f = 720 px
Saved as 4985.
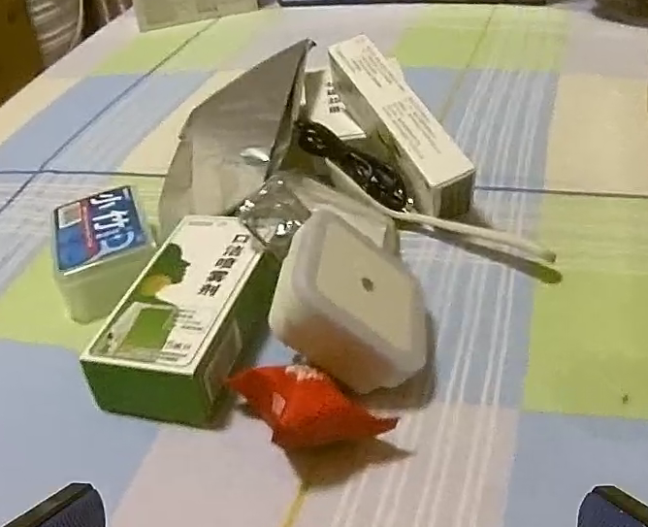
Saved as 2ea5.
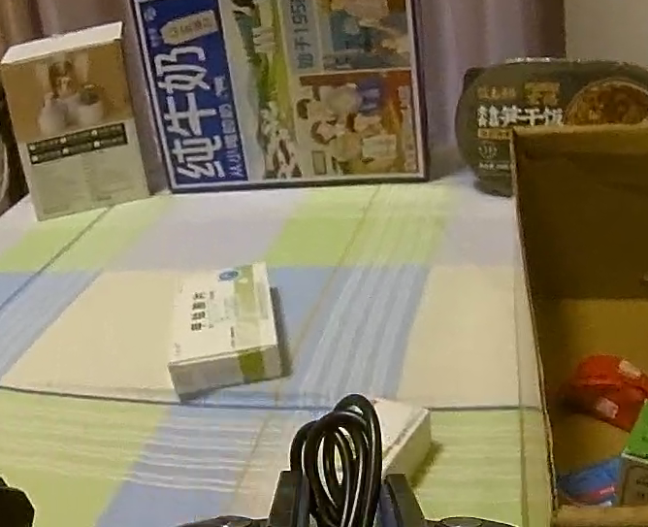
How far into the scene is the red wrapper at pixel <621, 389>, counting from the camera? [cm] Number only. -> 37.9
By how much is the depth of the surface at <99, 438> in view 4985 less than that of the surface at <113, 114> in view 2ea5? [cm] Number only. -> 43.7
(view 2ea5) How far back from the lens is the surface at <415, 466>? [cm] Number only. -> 37.3
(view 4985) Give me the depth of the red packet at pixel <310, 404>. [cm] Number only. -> 26.1
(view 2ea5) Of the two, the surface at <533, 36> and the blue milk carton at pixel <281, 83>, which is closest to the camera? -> blue milk carton at pixel <281, 83>
